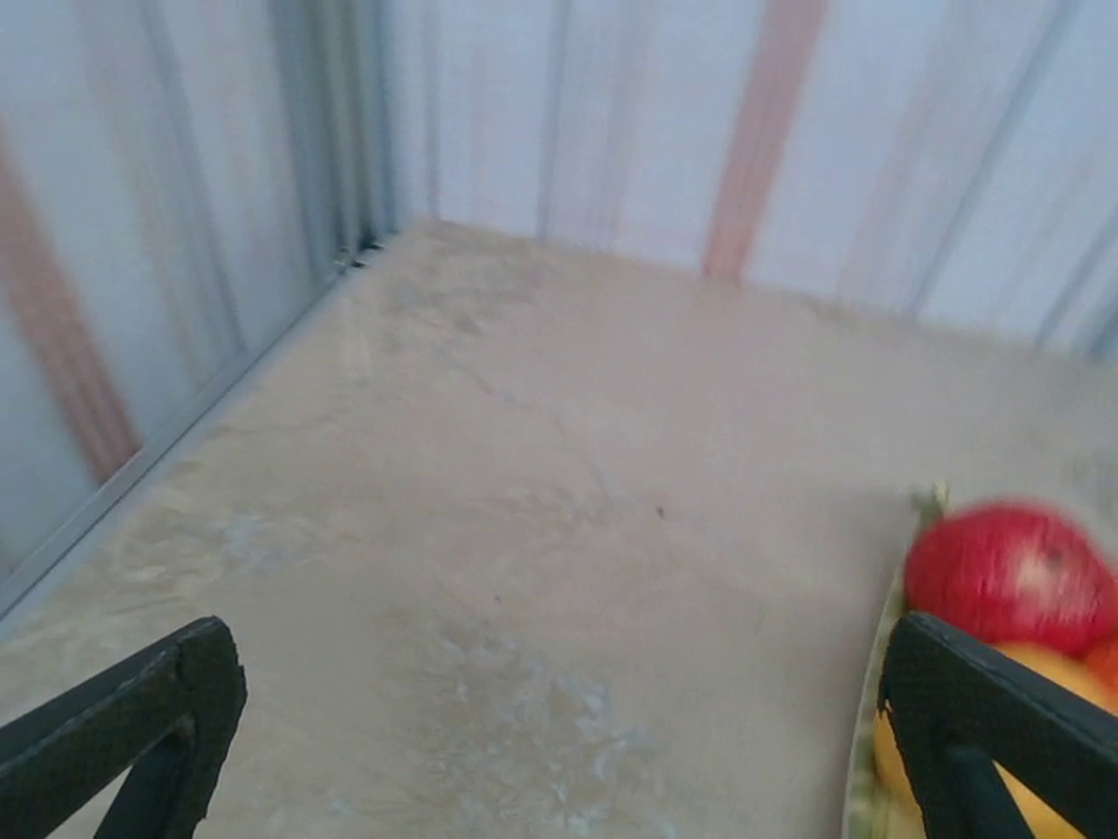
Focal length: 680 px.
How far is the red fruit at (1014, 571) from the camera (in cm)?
25.1
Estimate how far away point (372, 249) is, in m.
0.529
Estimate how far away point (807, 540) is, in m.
0.327
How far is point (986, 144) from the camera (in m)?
0.413
